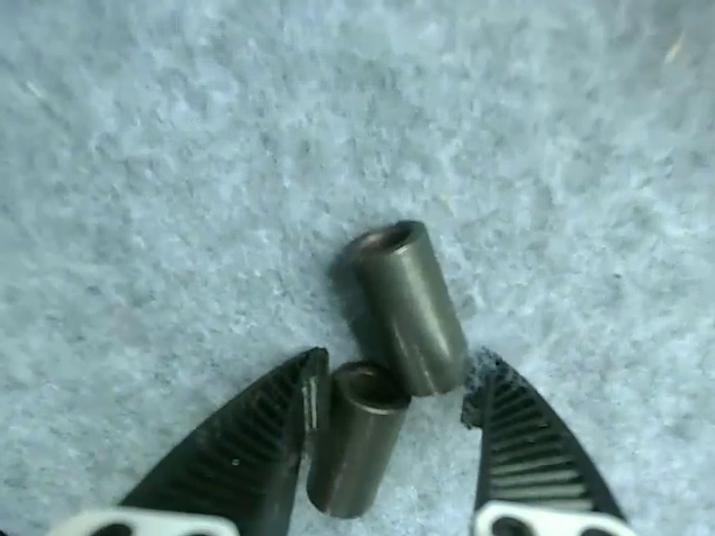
Give the depth of point column 215, row 345 relative to the camera.
A. 0.181m B. 0.121m C. 0.271m D. 0.406m
B
Need depth of point column 563, row 362 from the camera.
A. 0.429m B. 0.183m C. 0.119m D. 0.280m
C
Estimate the distance between the camera and point column 30, row 167.
A. 0.104m B. 0.203m
A
camera to point column 451, row 63 distance pls
A. 0.094m B. 0.044m
A
